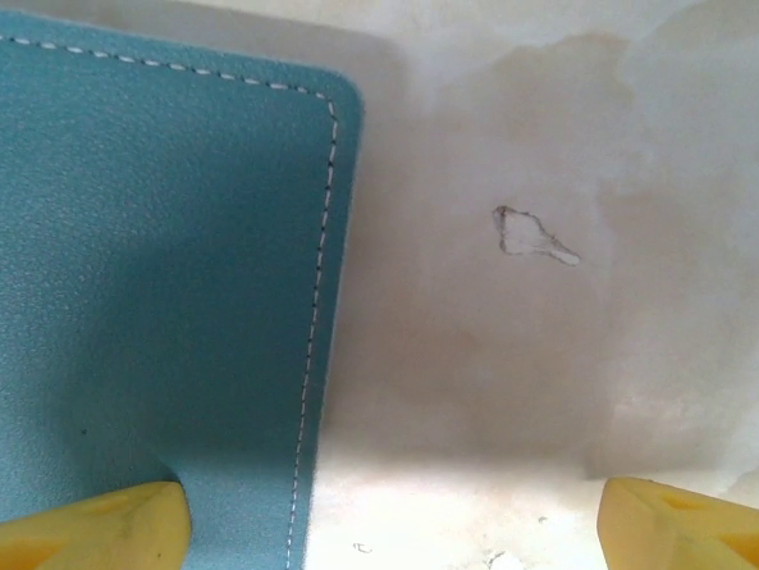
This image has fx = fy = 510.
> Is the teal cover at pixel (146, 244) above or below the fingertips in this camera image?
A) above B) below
A
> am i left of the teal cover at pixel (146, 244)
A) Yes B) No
B
